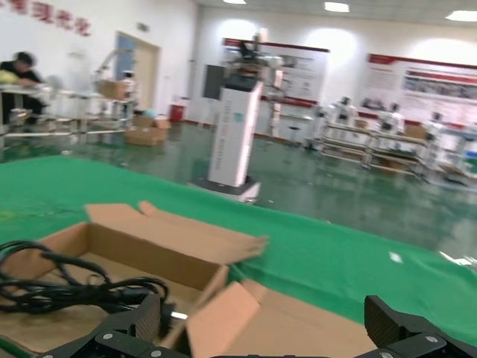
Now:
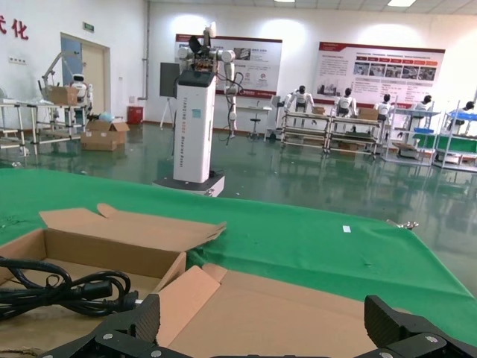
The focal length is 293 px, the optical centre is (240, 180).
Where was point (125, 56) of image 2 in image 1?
[174, 56]
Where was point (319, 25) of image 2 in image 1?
[370, 37]
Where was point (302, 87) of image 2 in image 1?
[346, 99]
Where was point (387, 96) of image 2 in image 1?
[436, 115]
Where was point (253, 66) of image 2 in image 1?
[298, 74]
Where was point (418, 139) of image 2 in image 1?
[468, 164]
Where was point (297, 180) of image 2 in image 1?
[331, 194]
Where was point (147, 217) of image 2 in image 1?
[186, 220]
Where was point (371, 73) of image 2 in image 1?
[422, 89]
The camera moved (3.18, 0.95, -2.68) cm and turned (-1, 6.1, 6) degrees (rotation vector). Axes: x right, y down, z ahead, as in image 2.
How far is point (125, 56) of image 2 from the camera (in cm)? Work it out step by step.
Same point in image 1: (174, 56)
Lens distortion: small
Corrected for the turn = (174, 56) rotated by (1, -6.1, -6) degrees = (126, 55)
Disparity in x = 126 - 125 = 1 px, too small to triangulate
Estimated depth: about 653.1 cm
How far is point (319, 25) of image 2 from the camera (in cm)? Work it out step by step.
Same point in image 1: (370, 37)
Lens distortion: small
Corrected for the turn = (370, 37) rotated by (1, -6.1, -6) degrees = (320, 25)
Disparity in x = 320 - 319 = 1 px, too small to triangulate
Estimated depth: about 609.6 cm
